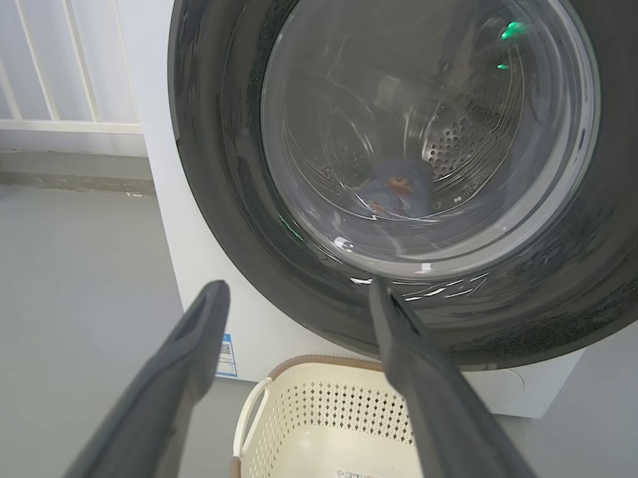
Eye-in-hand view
### What is the distance between the point at (590, 24) and the point at (250, 81), measured point to point? Answer in centimeters. Number only.
28.0

### What is the distance between the point at (49, 43) and the point at (80, 250), measured point to point? Answer in centimeters. Number only.
61.3

### What is the distance between the point at (339, 318) and the point at (93, 170), measured point to point? Answer in centimeters. Number only.
105.1

